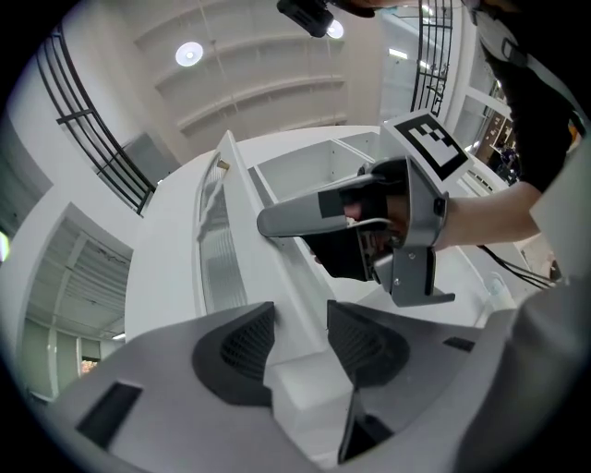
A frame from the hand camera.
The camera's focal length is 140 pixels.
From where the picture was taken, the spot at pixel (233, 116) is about one hundred eight inches away.
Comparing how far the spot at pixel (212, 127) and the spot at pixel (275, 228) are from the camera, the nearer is the spot at pixel (275, 228).
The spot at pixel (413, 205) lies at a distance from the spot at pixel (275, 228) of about four inches.
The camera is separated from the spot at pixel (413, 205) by three inches.
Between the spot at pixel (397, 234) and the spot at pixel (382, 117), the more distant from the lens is the spot at pixel (382, 117).
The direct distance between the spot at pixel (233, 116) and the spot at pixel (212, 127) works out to twenty-three inches.
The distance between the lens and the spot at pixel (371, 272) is five inches.
